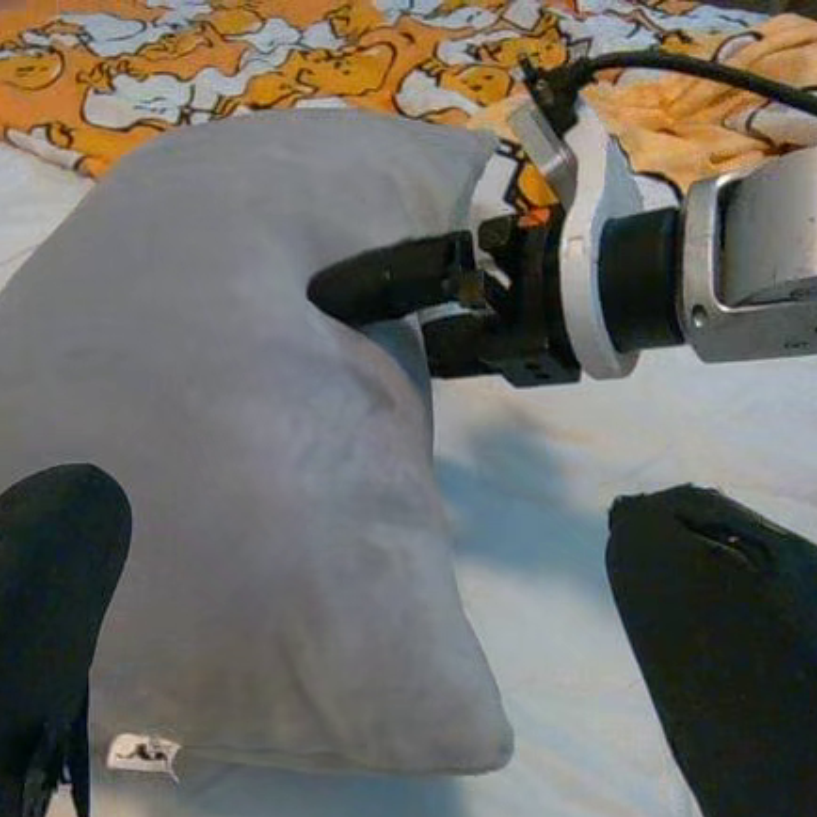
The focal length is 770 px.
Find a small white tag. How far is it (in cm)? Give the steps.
Pixel: (140, 752)
Edge pixels: (109, 748), (174, 761)
Apparent span = √((174 - 109)² + (761 - 748)²) = 66 px
Physical span ≈ 2.4 cm
Distance = focal length × physical span / apparent span = 770 × 2.4 / 66 = 28.0 cm
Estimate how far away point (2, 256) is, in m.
0.61
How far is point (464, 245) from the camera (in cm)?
26.6
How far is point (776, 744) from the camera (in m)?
0.07
